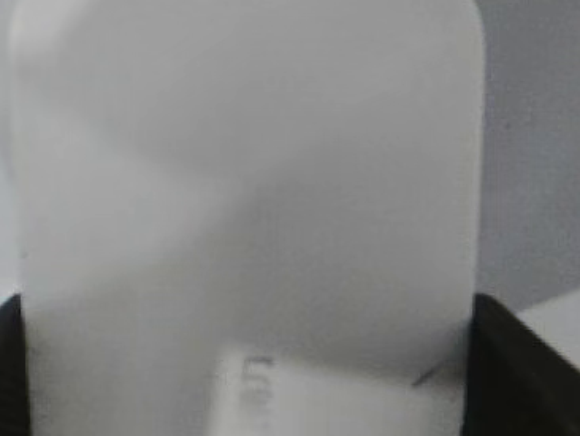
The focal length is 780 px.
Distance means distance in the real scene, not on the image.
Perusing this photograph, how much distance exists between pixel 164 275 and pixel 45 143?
24mm

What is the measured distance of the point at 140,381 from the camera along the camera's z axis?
10.8cm

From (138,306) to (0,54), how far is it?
0.054 m

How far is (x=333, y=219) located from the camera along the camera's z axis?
0.105 m

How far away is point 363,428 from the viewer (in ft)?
0.366

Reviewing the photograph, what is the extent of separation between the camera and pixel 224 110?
10.1cm

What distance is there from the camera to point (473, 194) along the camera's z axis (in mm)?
104

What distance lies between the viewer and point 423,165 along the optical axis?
10.4 centimetres

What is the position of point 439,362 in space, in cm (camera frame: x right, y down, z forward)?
(2.0, 2.0, 10.8)

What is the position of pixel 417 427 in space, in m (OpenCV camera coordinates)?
(0.018, 0.029, 0.110)

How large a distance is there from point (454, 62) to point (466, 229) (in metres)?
0.022

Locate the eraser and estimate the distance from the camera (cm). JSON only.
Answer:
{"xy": [246, 178], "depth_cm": 10.3}

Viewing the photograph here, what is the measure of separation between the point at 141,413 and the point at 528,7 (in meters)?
0.087

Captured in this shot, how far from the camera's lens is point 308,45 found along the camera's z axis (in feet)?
0.328

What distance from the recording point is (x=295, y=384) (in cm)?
11.0
